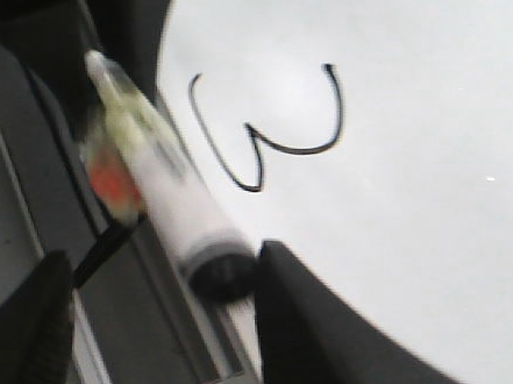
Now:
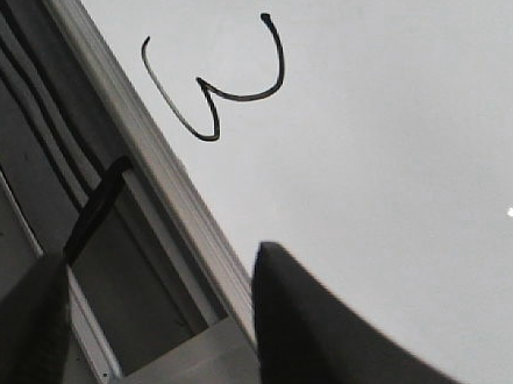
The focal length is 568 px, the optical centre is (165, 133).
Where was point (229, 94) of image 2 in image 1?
[279, 145]
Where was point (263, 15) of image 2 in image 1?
[325, 66]
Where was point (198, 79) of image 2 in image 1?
[246, 125]
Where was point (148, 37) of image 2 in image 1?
[198, 74]
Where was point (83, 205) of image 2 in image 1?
[101, 232]
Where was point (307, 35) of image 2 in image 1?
[371, 93]
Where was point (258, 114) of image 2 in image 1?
[308, 169]
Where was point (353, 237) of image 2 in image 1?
[401, 318]
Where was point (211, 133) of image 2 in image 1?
[254, 183]
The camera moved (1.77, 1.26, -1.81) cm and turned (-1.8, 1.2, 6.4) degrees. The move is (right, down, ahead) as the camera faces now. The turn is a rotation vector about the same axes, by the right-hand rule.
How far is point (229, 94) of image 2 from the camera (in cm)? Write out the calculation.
Match in image 1: (279, 145)
Lens distortion: small
Without the rotation = (279, 145) rotated by (1.8, -1.2, -6.4) degrees = (266, 115)
Disparity in x = 266 - 229 = 37 px
Pixels from centre = 266 - 165 = 101 px
Depth = (focal length × move right - pixels from centre × move ahead) / disparity = (568 × 1.77 - 101 × (-1.81)) / 37 = (1005.36 - (-182.81)) / 37 = 1188.17 / 37 = 32.1 cm
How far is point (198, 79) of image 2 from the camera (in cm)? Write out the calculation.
Match in image 1: (246, 125)
Lens distortion: small
Without the rotation = (246, 125) rotated by (1.8, -1.2, -6.4) degrees = (232, 99)
Disparity in x = 232 - 198 = 34 px
Pixels from centre = 232 - 165 = 67 px
Depth = (focal length × move right - pixels from centre × move ahead) / disparity = (568 × 1.77 - 67 × (-1.81)) / 34 = (1005.36 - (-121.27)) / 34 = 1126.63 / 34 = 33.1 cm
